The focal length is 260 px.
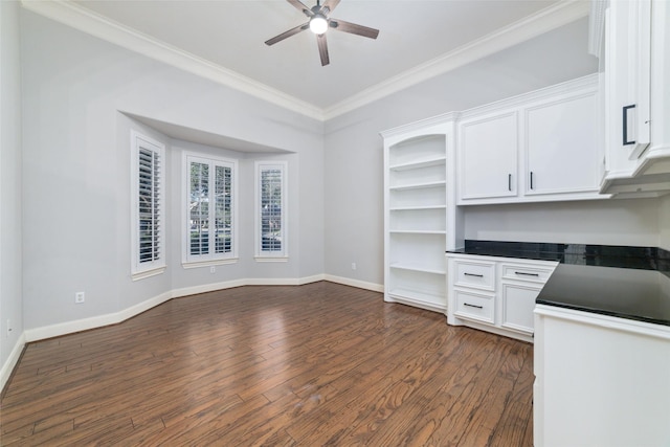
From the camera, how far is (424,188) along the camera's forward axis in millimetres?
3785

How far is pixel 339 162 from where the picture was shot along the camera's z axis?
16.7 ft

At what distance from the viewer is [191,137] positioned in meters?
4.04

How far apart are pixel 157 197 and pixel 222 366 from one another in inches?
111

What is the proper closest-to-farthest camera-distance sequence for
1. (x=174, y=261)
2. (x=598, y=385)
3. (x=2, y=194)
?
(x=598, y=385)
(x=2, y=194)
(x=174, y=261)

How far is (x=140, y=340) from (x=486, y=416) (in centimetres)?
313

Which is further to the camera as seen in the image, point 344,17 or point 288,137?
point 288,137

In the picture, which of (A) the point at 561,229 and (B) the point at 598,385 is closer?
(B) the point at 598,385

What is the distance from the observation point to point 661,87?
881mm

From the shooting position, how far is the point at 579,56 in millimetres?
2672

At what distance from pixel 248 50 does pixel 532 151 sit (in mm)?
3698

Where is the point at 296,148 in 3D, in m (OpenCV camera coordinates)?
(-0.73, -1.44, 4.93)

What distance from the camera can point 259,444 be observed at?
1.42 m

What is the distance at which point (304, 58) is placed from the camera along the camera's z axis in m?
3.64

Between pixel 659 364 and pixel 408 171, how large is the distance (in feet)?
10.9

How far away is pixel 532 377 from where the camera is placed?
2016 millimetres

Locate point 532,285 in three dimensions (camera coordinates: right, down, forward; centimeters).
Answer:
(193, 60, 252)

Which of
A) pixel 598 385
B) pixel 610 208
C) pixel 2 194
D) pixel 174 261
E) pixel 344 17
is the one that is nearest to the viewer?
pixel 598 385

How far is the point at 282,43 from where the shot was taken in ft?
11.0

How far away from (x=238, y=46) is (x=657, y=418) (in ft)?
15.2

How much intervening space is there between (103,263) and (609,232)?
17.7ft

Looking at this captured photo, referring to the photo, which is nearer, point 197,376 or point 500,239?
point 197,376

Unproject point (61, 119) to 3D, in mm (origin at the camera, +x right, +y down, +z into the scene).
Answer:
(-2892, -1095, 2721)
